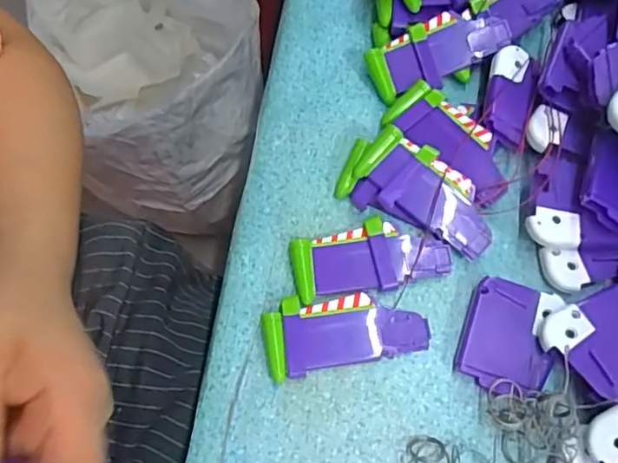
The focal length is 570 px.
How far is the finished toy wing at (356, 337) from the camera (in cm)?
32.2
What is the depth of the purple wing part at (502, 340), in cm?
31.5
